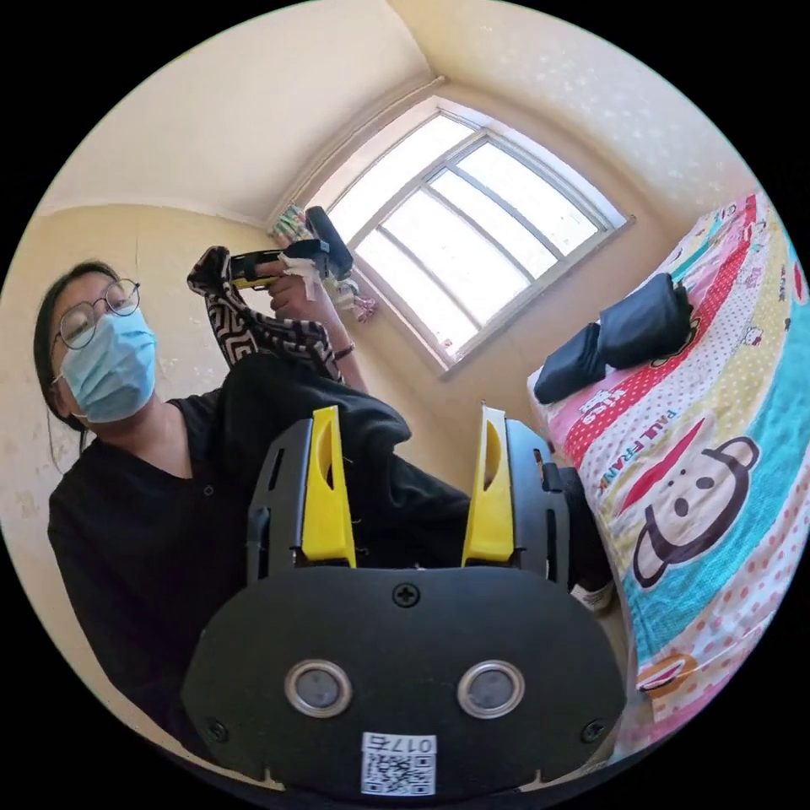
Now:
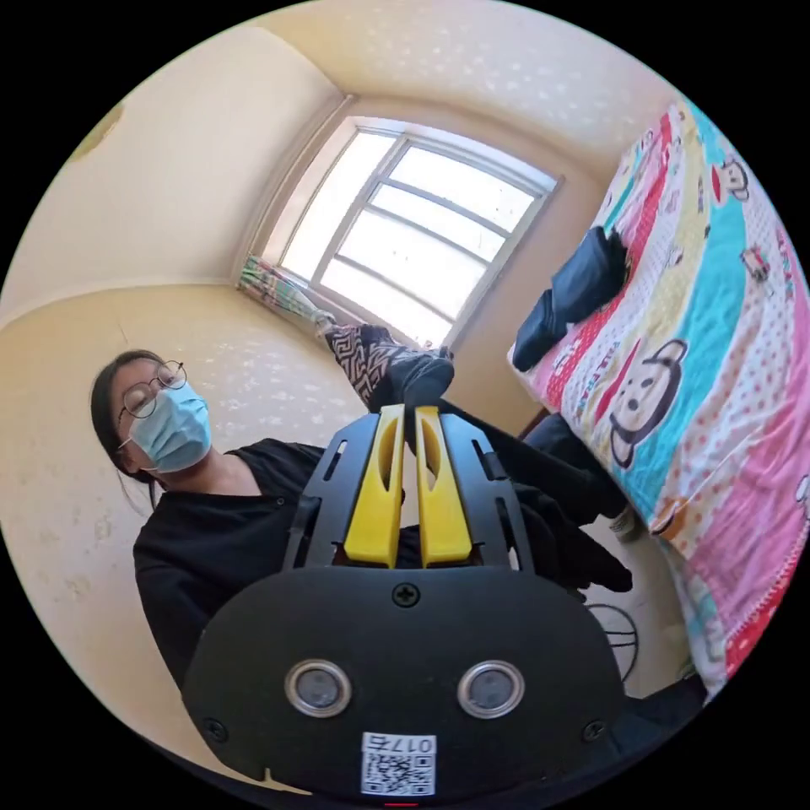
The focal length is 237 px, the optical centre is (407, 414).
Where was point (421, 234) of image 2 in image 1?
[472, 230]
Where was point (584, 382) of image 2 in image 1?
[620, 447]
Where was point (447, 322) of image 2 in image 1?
[474, 327]
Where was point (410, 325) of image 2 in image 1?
[434, 318]
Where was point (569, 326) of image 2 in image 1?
[609, 369]
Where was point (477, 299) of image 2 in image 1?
[511, 312]
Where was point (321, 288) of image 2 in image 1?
[354, 256]
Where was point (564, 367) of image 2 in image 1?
[597, 417]
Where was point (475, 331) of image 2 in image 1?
[500, 344]
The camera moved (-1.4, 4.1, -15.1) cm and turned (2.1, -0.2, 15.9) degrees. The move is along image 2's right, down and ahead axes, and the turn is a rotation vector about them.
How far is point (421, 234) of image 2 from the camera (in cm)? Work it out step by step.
Same point in image 1: (472, 230)
Lens distortion: too large to triangulate
Depth ≈ 213.2 cm
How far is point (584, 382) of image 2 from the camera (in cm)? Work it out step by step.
Same point in image 1: (620, 447)
Lens distortion: too large to triangulate
Depth ≈ 53.9 cm
